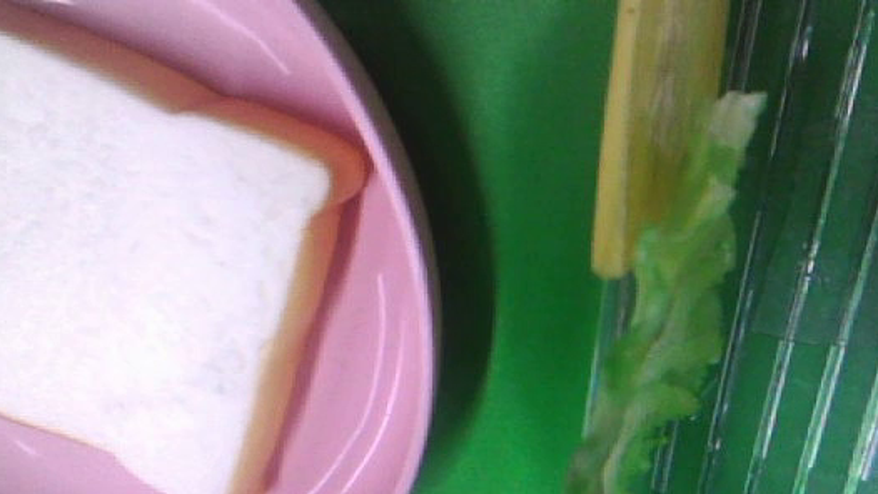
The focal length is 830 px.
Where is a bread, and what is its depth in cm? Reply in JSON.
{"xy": [154, 216], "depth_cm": 19.0}
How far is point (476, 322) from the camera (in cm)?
21.0
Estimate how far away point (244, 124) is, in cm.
18.3
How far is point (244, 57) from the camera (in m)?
0.188
